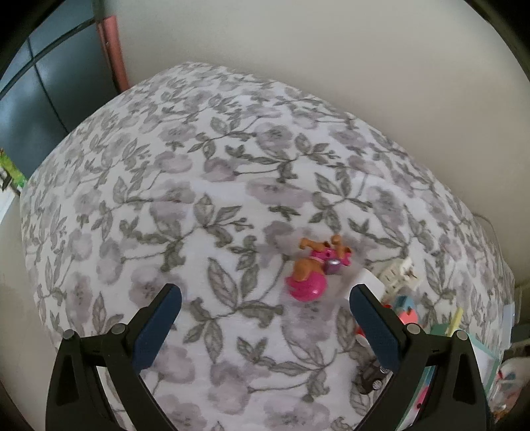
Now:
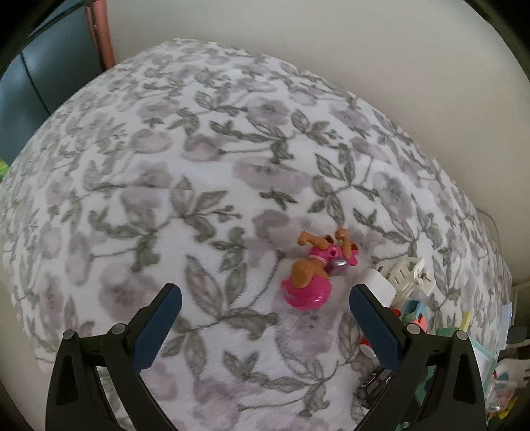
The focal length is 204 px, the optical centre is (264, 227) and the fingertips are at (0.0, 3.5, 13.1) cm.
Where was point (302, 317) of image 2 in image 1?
[304, 309]
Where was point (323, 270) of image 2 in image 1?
[320, 268]
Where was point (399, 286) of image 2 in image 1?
[389, 284]
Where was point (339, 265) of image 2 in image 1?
[333, 263]
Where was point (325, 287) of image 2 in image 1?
[321, 281]
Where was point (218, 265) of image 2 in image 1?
[235, 265]
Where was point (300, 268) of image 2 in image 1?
[300, 265]
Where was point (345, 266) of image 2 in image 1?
[338, 265]
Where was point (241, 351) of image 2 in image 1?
[252, 337]
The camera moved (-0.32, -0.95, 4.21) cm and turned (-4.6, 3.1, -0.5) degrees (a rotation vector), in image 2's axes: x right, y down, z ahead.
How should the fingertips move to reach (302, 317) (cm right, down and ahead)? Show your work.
Match in image 1: (304, 309)
Lens distortion: small
Without the rotation = (304, 309) rotated by (4.6, -3.1, 0.5) degrees = (291, 290)
Parallax in y = 290 - 317 = -27 px
Pixels from centre = 290 - 227 = 63 px
Depth = (focal length * move down - pixels from centre * move ahead) / parallax = (204 * (-0.95) - 63 * 4.21) / (-27) = (-193.8 - 265.23) / (-27) = -459.03 / (-27) = 17.0 cm
Right of the camera ≈ 3.5 cm
Down from the camera ≈ 8.1 cm
From the fingertips = (right, down, depth) - fingertips = (3.5, 8.1, 17.0) - (0.0, 3.5, 13.1) = (3.5, 4.6, 3.9) cm
Between the fingers? no
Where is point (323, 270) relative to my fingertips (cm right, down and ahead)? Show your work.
Match in image 1: (320, 268)
Lens distortion: small
Without the rotation = (320, 268) rotated by (4.6, -3.1, 0.5) degrees = (307, 251)
Parallax in y = 251 - 270 = -19 px
Pixels from centre = 251 - 227 = 24 px
Depth = (focal length * move down - pixels from centre * move ahead) / parallax = (204 * (-0.95) - 24 * 4.21) / (-19) = (-193.8 - 101.04) / (-19) = -294.84 / (-19) = 15.5 cm
Right of the camera ≈ 4.7 cm
Down from the camera ≈ 3.4 cm
From the fingertips = (right, down, depth) - fingertips = (4.7, 3.4, 15.5) - (0.0, 3.5, 13.1) = (4.7, -0.1, 2.4) cm
Between the fingers? no
